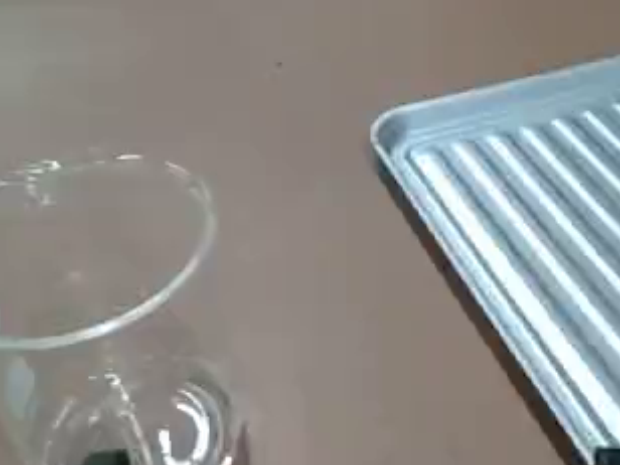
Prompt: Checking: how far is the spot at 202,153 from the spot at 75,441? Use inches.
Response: Roughly 6.7 inches in a straight line.

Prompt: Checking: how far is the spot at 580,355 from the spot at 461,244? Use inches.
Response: Roughly 3.0 inches in a straight line.

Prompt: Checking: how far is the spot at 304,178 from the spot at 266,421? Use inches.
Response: Roughly 5.6 inches in a straight line.

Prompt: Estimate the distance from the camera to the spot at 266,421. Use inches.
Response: That's 11.4 inches.

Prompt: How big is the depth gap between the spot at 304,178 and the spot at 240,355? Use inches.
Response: Depth difference is 3.2 inches.

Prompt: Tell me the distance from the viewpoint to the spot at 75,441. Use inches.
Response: Somewhere near 11.4 inches.

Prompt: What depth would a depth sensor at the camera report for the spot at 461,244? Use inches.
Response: About 13.6 inches.

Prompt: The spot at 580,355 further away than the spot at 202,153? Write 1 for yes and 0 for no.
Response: 0

